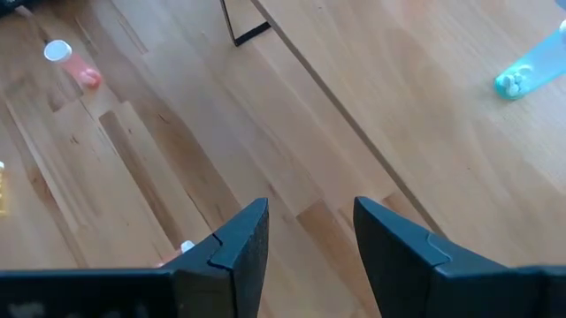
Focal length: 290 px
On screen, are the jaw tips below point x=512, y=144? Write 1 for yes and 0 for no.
1
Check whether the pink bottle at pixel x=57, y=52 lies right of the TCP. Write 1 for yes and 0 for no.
0
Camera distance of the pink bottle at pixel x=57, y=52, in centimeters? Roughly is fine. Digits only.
32
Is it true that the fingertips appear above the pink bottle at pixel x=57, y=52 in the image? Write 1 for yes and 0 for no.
0
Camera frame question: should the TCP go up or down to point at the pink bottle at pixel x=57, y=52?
up
